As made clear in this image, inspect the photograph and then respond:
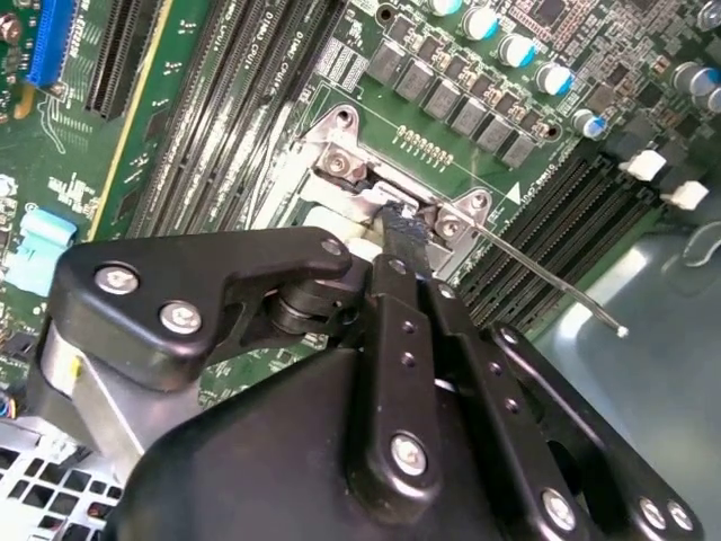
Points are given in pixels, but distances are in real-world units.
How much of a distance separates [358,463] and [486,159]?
0.120 meters

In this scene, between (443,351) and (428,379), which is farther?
(443,351)

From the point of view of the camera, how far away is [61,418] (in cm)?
7.7

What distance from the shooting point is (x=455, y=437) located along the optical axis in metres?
0.080

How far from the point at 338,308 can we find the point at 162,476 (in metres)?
0.064

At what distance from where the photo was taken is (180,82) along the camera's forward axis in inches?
5.28

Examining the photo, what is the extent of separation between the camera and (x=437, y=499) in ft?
0.217

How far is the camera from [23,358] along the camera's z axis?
20.3 centimetres

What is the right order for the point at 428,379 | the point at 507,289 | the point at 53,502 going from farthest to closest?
the point at 53,502 > the point at 507,289 > the point at 428,379

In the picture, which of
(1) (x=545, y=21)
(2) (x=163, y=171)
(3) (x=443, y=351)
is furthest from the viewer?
(2) (x=163, y=171)

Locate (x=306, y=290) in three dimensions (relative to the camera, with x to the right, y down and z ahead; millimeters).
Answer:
(-12, 5, 106)

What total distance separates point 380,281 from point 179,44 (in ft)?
0.277

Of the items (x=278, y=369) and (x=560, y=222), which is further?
(x=278, y=369)

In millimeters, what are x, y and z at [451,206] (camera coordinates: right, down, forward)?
(32, -22, 157)

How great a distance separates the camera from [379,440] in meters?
0.062

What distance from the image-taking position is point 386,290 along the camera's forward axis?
106mm

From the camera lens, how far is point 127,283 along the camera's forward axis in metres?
0.070

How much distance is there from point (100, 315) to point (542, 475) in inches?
2.80

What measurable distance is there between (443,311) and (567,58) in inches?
3.53

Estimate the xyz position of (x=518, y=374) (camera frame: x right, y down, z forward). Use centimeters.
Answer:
(3.9, 2.6, 10.9)

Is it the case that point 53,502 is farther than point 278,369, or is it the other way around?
point 53,502

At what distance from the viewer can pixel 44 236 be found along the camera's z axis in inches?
6.43
